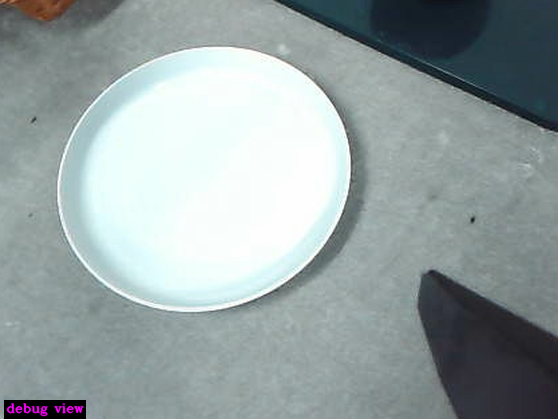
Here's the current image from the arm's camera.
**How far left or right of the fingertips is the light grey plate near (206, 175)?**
right by 0.6cm

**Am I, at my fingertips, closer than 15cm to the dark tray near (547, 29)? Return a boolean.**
false

